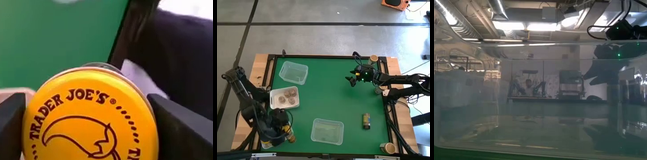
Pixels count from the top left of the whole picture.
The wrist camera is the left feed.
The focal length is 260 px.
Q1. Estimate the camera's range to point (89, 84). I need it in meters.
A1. 0.081

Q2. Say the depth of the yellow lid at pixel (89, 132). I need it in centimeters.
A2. 8.3

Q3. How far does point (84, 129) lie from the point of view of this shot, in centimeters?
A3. 8.3

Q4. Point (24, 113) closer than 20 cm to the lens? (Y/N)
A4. Y.

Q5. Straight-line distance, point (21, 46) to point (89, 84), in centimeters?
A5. 24.1

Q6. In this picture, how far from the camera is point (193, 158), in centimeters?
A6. 7.3

